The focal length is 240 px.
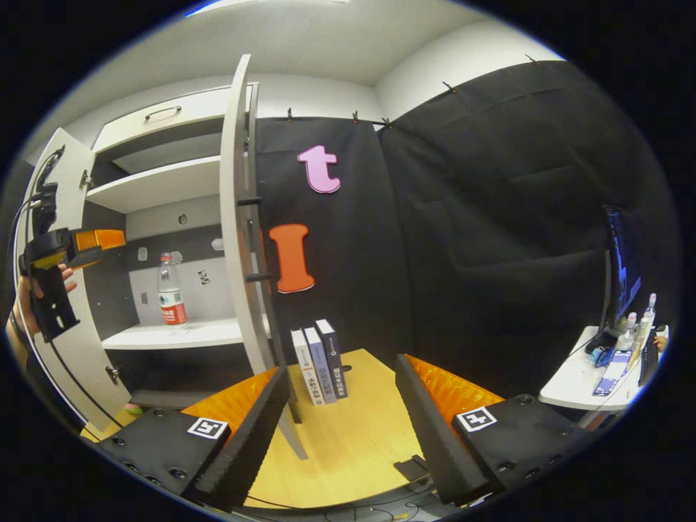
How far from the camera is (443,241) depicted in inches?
42.05

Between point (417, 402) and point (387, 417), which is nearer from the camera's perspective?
point (417, 402)

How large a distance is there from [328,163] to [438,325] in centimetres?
115.2

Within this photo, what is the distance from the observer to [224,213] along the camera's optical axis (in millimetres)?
233

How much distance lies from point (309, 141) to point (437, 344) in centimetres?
145.4

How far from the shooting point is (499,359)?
809 millimetres

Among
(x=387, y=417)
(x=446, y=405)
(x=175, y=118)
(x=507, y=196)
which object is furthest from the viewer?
(x=507, y=196)

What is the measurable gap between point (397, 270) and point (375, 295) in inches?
8.05

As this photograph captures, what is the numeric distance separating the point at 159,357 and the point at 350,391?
82.4cm

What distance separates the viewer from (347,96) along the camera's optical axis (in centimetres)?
165.6

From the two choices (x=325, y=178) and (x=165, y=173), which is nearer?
(x=165, y=173)

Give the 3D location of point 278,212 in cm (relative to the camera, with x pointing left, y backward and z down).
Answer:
(32.8, -105.0, -26.8)

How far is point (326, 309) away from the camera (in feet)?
3.674

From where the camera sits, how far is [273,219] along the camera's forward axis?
1.041 metres

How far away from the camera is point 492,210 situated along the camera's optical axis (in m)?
0.813

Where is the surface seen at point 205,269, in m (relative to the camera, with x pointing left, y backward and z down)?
(0.511, -0.721, 0.031)

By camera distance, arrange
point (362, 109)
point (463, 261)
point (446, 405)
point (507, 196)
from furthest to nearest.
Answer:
1. point (362, 109)
2. point (463, 261)
3. point (507, 196)
4. point (446, 405)

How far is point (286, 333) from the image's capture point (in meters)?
1.045

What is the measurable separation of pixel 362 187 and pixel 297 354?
0.991 m

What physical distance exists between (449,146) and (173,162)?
47.14 inches

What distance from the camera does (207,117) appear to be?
17.13 inches

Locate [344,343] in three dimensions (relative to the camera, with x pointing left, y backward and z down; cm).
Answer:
(1.3, -115.2, 49.2)

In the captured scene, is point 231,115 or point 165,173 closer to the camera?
point 231,115
